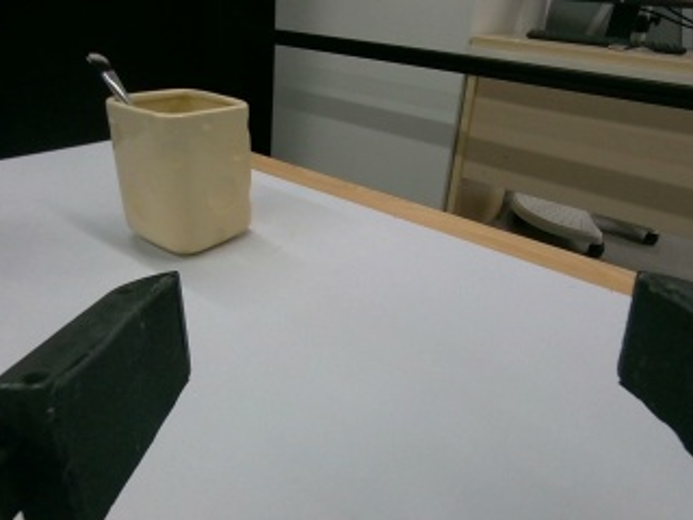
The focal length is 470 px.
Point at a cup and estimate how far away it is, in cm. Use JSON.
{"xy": [180, 167], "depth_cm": 32.4}
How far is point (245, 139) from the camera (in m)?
0.361
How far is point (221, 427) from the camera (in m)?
0.224
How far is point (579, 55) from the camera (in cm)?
119.3
